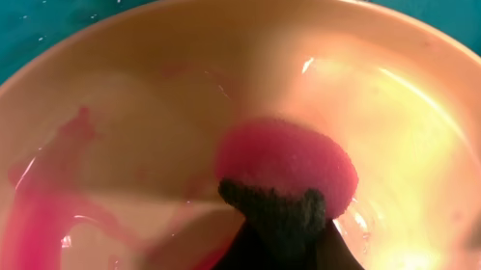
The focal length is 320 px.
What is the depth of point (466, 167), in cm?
9.9
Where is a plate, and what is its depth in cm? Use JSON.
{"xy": [102, 124], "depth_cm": 8.5}
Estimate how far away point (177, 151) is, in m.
0.090
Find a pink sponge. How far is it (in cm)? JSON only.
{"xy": [276, 155], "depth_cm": 8.4}
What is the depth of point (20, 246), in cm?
8.4
